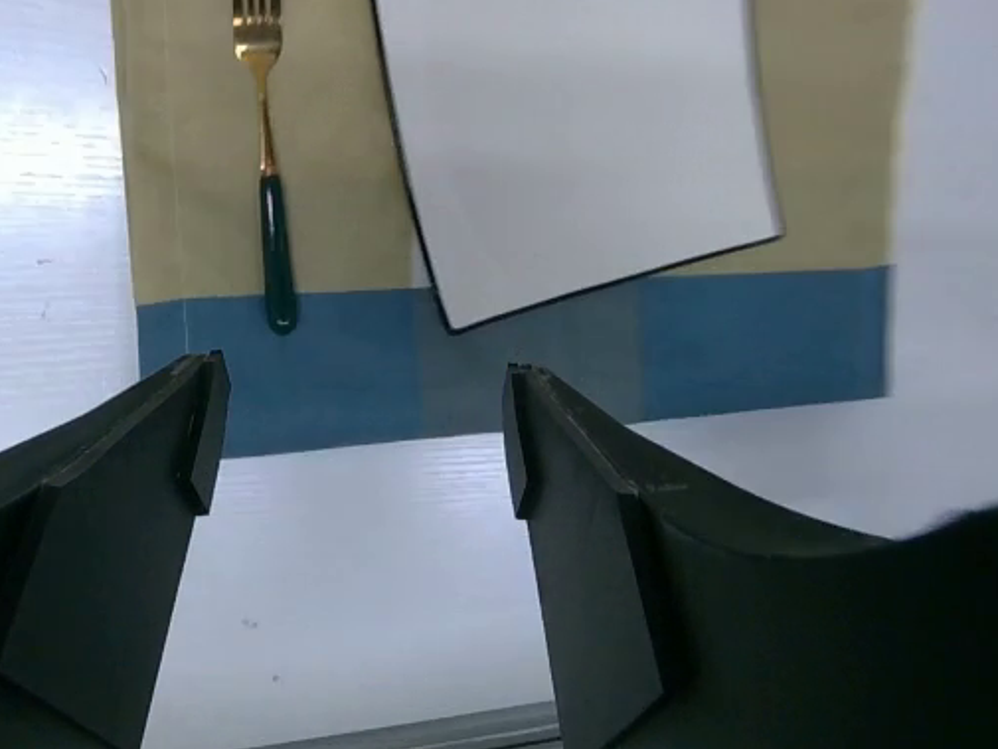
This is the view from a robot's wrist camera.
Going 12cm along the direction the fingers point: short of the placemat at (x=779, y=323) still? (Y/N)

Y

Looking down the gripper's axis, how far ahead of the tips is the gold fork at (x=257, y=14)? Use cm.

26.6cm

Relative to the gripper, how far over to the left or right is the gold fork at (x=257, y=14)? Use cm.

left by 6.2cm

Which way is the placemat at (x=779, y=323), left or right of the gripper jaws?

right

